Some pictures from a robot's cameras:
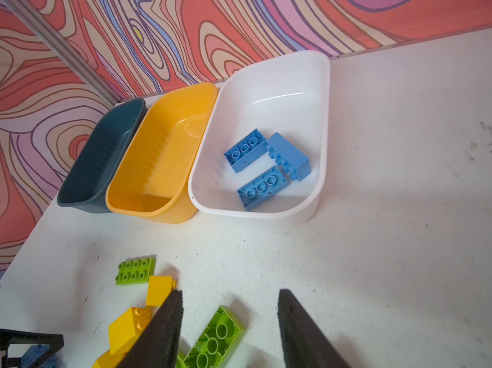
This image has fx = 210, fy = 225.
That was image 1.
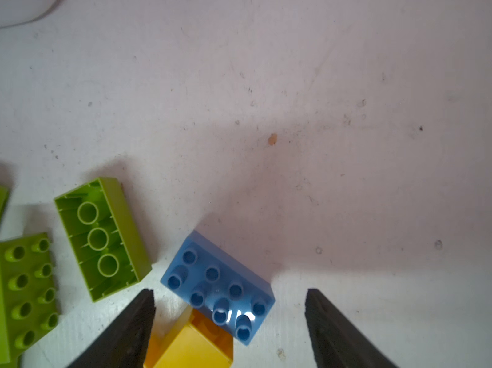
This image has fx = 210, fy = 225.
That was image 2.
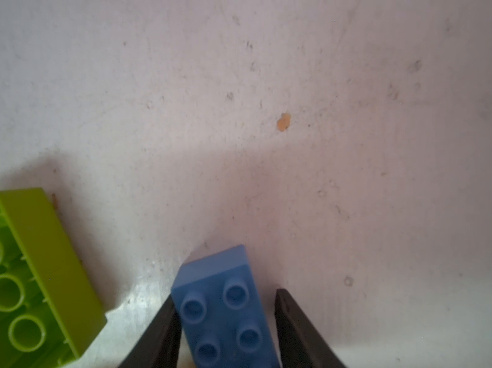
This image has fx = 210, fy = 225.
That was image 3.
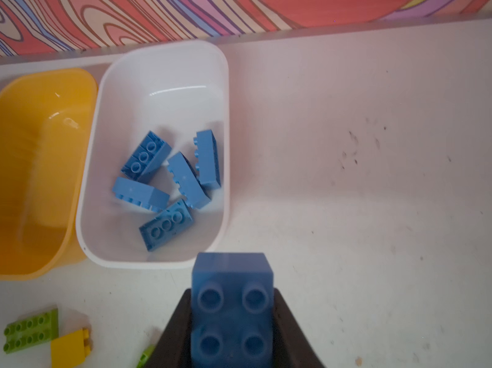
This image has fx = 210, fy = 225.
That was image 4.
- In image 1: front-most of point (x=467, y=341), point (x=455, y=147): point (x=467, y=341)
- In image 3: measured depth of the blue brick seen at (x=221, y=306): 3.0 in
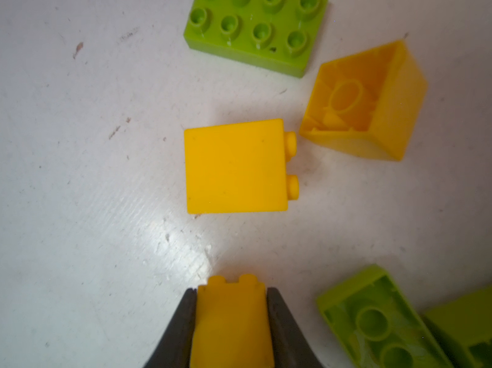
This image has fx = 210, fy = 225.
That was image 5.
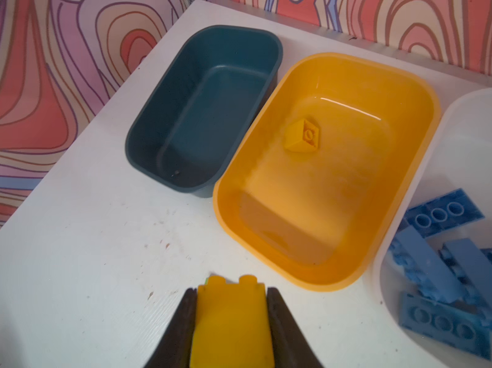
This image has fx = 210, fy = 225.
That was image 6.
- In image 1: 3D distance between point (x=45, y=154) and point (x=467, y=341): 33.3 in
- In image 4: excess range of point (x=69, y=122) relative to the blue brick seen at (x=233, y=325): 9.1 in
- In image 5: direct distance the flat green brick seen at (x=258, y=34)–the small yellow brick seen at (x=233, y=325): 4.8 in
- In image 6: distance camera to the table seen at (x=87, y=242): 12.3 in
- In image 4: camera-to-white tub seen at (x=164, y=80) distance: 11.2 in
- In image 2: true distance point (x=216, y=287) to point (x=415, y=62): 7.4 in
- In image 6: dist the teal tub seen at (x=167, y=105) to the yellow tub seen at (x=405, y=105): 12.6 in
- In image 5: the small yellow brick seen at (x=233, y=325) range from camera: 3.2 in
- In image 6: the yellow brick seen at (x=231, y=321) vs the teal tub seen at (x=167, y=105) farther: the teal tub
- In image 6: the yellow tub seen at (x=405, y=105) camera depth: 10.1 in
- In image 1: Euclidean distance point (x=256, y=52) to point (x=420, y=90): 11.5 in
